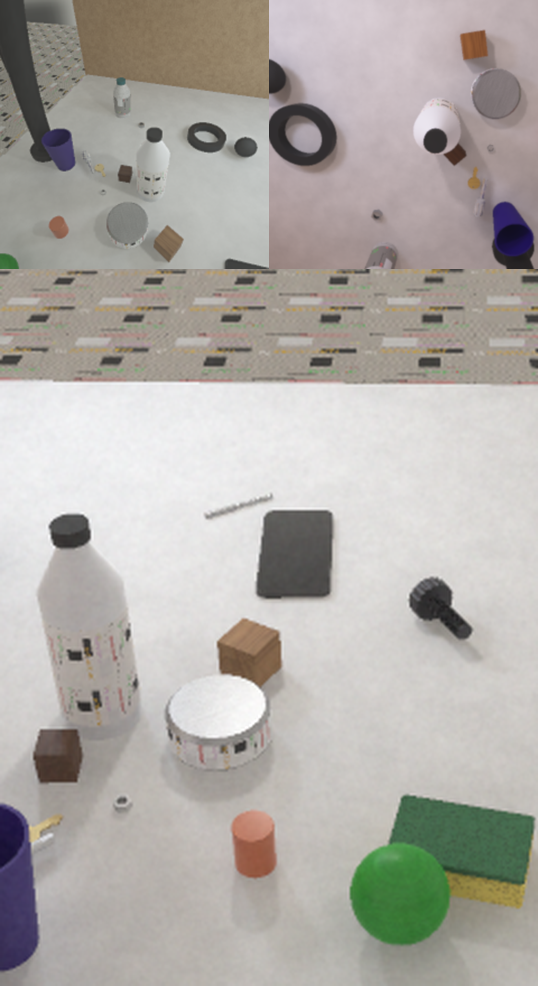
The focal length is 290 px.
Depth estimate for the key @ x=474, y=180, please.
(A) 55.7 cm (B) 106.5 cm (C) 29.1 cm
(A) 55.7 cm

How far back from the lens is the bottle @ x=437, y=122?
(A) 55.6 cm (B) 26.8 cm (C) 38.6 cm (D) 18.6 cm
(C) 38.6 cm

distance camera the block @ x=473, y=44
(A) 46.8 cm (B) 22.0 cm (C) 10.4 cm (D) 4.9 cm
(A) 46.8 cm

